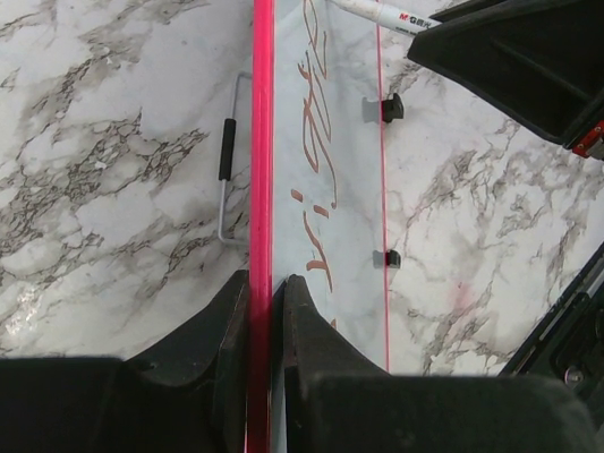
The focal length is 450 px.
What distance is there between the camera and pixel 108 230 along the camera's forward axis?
1.096 ft

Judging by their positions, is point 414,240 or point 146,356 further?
point 414,240

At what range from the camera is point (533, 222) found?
0.54 meters

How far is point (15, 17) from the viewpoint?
1.060 feet

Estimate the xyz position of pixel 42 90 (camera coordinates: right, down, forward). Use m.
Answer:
(-0.196, -0.103, 0.326)

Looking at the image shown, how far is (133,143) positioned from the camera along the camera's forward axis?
35.0cm

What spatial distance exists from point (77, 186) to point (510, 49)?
296mm

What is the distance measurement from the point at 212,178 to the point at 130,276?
10.4cm

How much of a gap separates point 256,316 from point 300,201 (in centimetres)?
5.5

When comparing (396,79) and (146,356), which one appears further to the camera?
(396,79)

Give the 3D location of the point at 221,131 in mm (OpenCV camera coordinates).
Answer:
(-70, -82, 382)

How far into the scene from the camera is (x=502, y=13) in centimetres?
18.7

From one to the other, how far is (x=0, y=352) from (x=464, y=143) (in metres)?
0.48

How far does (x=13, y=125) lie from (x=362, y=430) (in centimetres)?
36.6

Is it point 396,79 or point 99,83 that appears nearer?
point 99,83

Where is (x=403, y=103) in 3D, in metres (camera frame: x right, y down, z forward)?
(0.107, -0.130, 0.475)

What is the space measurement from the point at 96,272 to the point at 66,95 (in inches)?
5.42

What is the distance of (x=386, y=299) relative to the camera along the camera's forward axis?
1.426ft

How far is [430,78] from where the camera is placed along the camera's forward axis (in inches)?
19.47

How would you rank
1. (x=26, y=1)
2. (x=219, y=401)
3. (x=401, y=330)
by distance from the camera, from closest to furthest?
(x=219, y=401)
(x=26, y=1)
(x=401, y=330)

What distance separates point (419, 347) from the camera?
44.5 centimetres

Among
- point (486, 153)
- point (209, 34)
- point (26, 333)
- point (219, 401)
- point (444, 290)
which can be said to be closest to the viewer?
point (219, 401)

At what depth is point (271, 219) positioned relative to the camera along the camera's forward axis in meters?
0.13
